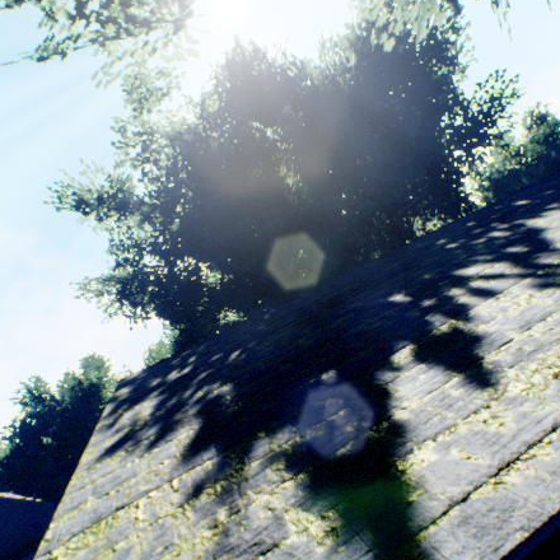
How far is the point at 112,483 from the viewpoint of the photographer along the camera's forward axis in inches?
106

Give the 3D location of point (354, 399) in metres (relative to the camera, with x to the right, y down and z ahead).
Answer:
(0.45, 0.72, 2.34)

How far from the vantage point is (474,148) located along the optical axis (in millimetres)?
20460

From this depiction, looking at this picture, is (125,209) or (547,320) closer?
(547,320)

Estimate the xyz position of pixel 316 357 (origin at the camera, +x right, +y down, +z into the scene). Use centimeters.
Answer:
(33, 69, 352)

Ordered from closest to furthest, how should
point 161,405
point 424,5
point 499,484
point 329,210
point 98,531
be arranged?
point 499,484 → point 98,531 → point 161,405 → point 424,5 → point 329,210

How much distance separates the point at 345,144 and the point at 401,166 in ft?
13.4

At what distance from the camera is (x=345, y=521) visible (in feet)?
4.48

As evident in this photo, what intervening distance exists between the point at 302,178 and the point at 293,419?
20.7 m

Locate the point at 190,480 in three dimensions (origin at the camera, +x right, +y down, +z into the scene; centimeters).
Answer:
(-50, 114, 223)

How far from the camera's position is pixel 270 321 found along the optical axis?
652cm

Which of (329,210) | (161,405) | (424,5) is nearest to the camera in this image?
(161,405)

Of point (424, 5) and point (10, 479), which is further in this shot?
point (10, 479)

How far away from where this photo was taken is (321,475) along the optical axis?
5.62 feet

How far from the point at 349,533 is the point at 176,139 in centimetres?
2643

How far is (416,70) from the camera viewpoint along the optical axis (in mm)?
18399

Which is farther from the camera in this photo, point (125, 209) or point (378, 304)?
point (125, 209)

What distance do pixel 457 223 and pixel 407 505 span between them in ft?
27.4

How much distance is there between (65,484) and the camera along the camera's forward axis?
177 feet

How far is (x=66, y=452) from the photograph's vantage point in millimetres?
61287

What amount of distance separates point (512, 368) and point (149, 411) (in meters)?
3.49

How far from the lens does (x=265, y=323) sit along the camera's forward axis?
6490 mm

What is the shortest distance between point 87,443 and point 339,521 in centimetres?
7933
